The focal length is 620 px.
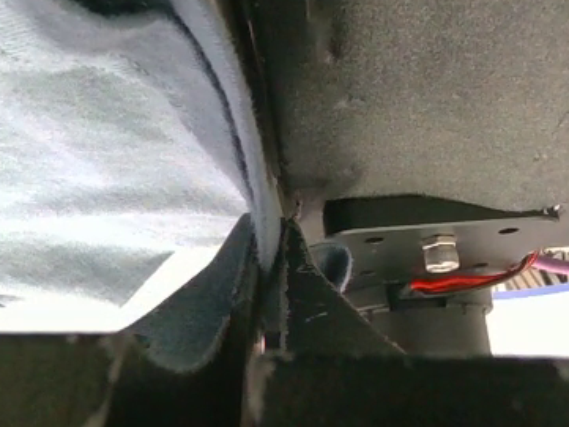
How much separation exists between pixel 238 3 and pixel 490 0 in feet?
0.128

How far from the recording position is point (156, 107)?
4.59 inches

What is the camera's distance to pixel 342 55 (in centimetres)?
10.7

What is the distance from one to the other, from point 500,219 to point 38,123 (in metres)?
0.130

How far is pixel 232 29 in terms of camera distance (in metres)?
0.098

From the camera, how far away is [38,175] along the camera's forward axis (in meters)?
0.143

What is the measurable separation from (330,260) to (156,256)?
0.188 feet

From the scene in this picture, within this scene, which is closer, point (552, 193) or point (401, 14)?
point (401, 14)

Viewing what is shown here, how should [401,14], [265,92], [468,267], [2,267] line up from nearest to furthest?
[401,14] → [265,92] → [2,267] → [468,267]

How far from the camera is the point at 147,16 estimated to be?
93 millimetres

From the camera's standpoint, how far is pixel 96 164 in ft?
0.453

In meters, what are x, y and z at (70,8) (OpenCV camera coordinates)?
(-0.031, -0.030, 0.088)

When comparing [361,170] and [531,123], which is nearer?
[531,123]

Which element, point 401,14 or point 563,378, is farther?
point 401,14

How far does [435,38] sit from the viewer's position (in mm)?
102

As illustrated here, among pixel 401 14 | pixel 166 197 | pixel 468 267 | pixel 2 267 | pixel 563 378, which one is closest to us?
pixel 563 378

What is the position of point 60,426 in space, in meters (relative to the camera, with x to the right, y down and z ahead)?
(-0.011, 0.011, 0.033)

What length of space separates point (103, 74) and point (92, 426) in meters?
0.082

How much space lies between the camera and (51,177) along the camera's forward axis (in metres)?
0.144

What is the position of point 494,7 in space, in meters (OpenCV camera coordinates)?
(0.033, -0.032, 0.093)

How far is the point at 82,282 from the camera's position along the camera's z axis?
8.03 inches

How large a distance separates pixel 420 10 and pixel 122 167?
7.7cm

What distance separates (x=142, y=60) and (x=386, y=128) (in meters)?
0.057
